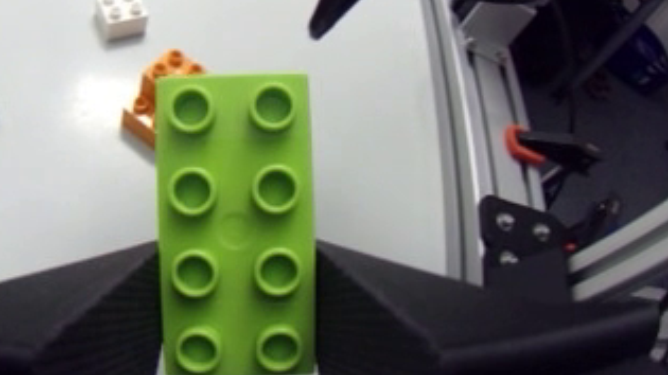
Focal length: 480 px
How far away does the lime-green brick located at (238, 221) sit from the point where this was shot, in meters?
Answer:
0.096 m
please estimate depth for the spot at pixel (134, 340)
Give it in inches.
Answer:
3.0 in
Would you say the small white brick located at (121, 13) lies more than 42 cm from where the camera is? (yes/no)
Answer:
no
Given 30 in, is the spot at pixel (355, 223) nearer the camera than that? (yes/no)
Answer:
yes
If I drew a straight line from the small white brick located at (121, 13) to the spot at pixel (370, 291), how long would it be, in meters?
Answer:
0.308 m
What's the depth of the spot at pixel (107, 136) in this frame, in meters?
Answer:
0.277 m
